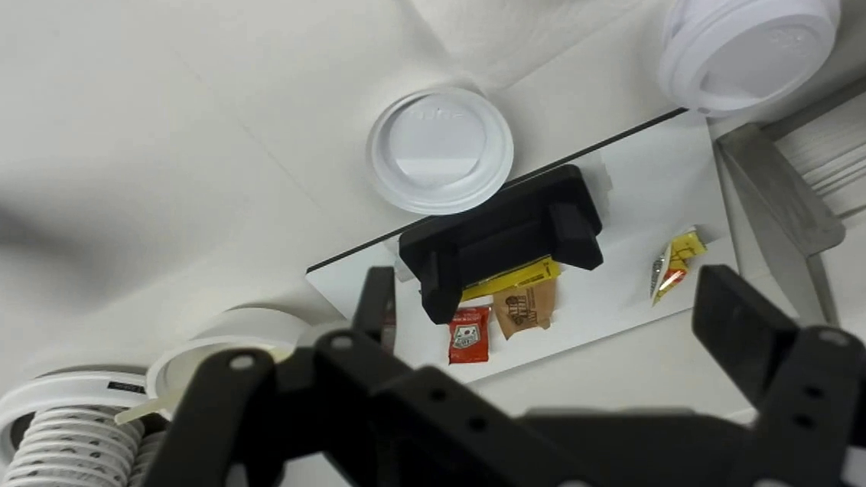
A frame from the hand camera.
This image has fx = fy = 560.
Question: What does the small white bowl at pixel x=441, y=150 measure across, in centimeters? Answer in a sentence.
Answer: The real-world width of the small white bowl at pixel x=441, y=150 is close to 9.3 centimeters.

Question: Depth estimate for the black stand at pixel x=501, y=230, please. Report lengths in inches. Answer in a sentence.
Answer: In camera coordinates, the black stand at pixel x=501, y=230 has a depth of 15.1 inches.

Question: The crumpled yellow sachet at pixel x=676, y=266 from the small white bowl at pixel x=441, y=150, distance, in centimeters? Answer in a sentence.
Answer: The actual distance between the crumpled yellow sachet at pixel x=676, y=266 and the small white bowl at pixel x=441, y=150 is close to 20.1 centimeters.

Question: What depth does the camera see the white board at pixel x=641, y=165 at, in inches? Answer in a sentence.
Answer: The camera sees the white board at pixel x=641, y=165 at a depth of 14.8 inches.

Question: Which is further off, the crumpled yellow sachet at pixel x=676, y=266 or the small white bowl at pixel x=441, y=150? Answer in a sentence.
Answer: Checking the crumpled yellow sachet at pixel x=676, y=266 against the small white bowl at pixel x=441, y=150, the farther from the camera turns out to be the crumpled yellow sachet.

